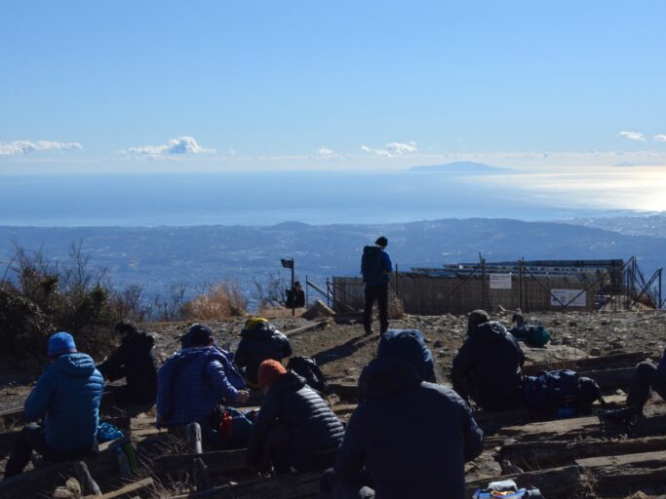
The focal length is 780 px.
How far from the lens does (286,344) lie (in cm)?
883

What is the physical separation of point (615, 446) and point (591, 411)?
1502 mm

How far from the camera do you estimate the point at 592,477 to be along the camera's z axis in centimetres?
550

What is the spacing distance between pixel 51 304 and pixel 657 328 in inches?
442

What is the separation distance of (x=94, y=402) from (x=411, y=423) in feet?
13.4

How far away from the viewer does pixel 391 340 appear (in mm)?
4741

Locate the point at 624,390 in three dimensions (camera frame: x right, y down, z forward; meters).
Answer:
(3.49, 1.69, 9.09)

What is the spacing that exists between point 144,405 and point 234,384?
300cm

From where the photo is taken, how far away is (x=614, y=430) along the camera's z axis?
663cm

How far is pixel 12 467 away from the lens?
7.49 m

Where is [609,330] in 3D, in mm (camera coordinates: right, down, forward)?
(5182, 1529, 14227)

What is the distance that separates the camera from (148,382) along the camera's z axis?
10249 millimetres

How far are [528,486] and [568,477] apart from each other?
1.05 feet

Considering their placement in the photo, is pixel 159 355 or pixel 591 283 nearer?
pixel 159 355

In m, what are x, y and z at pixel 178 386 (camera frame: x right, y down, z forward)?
(-1.44, 1.29, 7.45)

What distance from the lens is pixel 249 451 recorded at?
5767mm

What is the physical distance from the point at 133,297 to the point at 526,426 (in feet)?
39.6

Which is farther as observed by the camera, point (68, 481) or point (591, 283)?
point (591, 283)

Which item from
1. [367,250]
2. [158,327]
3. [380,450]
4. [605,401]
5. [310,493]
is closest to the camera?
[380,450]

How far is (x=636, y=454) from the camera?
591 cm

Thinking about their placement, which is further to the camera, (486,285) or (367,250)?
(486,285)

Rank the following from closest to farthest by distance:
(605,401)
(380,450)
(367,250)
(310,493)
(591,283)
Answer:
(380,450), (310,493), (605,401), (367,250), (591,283)

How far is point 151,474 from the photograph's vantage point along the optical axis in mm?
6708
